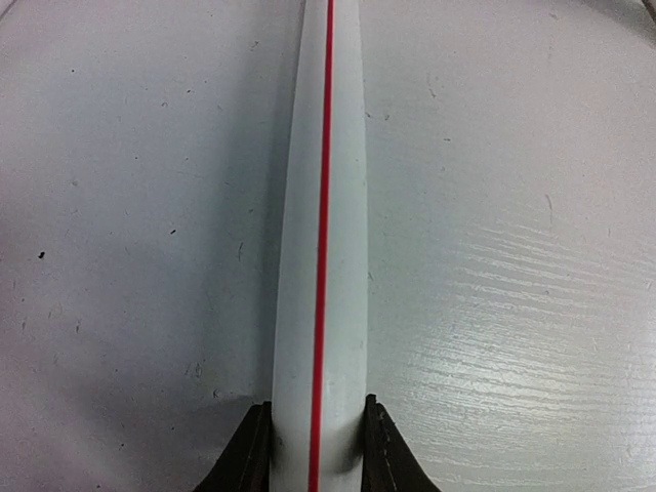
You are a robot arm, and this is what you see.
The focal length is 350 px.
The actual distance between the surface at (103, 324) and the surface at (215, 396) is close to 5.1 cm.
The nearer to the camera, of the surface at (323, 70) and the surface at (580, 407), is the surface at (580, 407).
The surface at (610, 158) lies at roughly 12.0 cm from the camera.
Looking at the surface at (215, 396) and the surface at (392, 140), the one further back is the surface at (392, 140).
